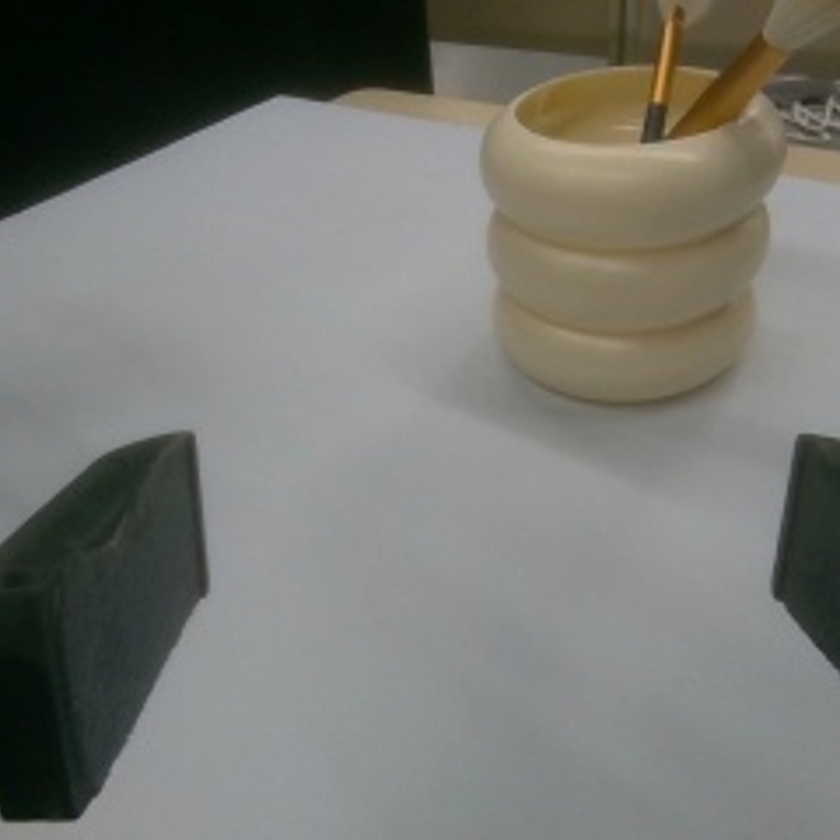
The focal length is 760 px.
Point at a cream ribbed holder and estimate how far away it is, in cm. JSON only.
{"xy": [628, 236], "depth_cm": 24.3}
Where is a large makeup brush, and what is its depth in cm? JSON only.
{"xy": [736, 85], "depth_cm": 23.1}
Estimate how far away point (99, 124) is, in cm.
87.7
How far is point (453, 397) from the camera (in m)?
0.310
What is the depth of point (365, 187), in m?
0.481
